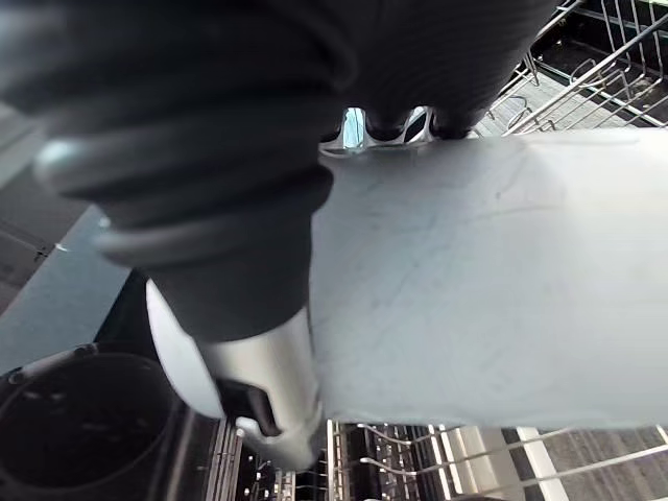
spatial distance pixel 477,311 to pixel 427,257 (inches): 0.7
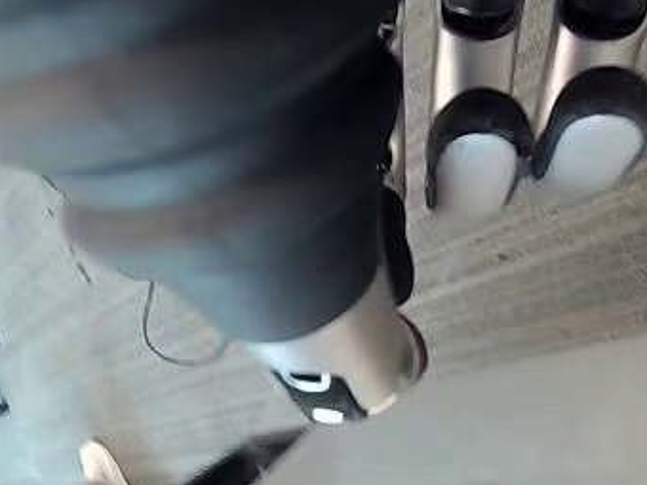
spatial distance pixel 459,101 to pixel 628,33 (inches): 1.3
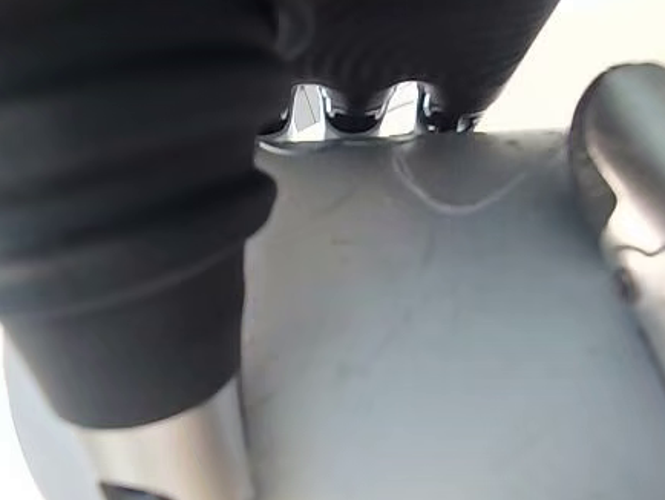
spatial distance pixel 374,166 to pixel 336,421 (inches): 1.9
